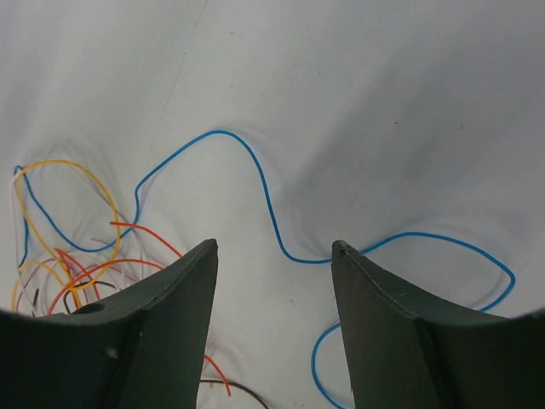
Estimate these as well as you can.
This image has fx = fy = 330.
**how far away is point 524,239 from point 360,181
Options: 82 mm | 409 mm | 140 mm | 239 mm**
82 mm

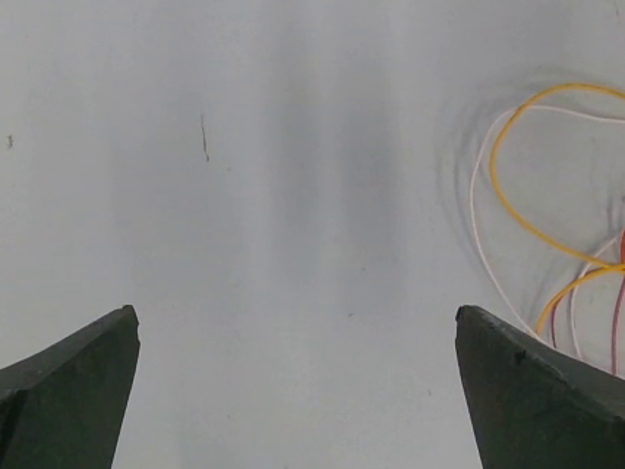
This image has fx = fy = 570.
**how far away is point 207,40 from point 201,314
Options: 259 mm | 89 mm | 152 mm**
152 mm

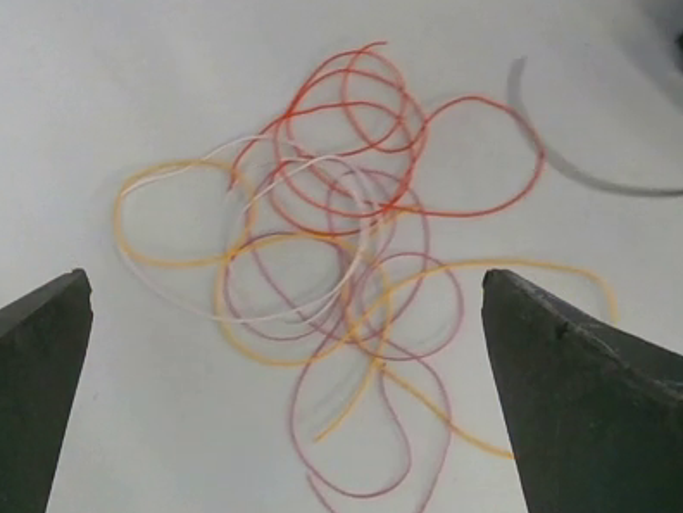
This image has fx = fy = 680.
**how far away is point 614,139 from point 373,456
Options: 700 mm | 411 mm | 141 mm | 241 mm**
241 mm

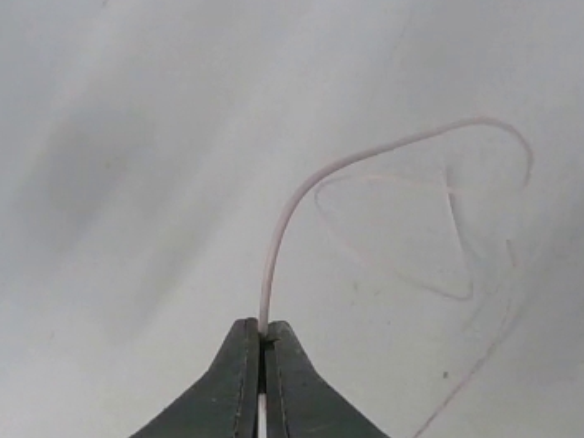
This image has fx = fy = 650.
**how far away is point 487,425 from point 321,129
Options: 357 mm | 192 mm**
192 mm

